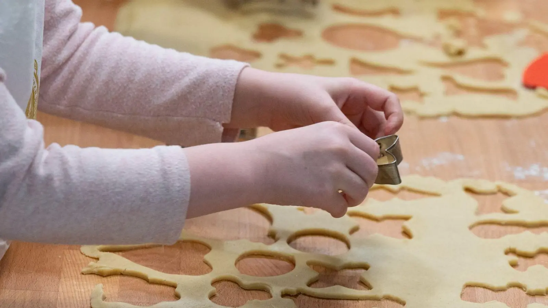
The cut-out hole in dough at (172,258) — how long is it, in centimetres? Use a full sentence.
The span of the cut-out hole in dough at (172,258) along its longest direction is 6.7 cm.
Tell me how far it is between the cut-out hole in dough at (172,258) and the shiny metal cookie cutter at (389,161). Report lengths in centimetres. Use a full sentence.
Measured point to point, the cut-out hole in dough at (172,258) and the shiny metal cookie cutter at (389,161) are 16.6 cm apart.
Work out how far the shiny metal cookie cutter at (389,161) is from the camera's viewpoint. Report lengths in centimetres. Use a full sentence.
The shiny metal cookie cutter at (389,161) appears at a camera distance of 63.1 cm.
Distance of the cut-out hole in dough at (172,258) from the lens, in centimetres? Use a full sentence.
The distance from the camera to the cut-out hole in dough at (172,258) is 65.9 cm.
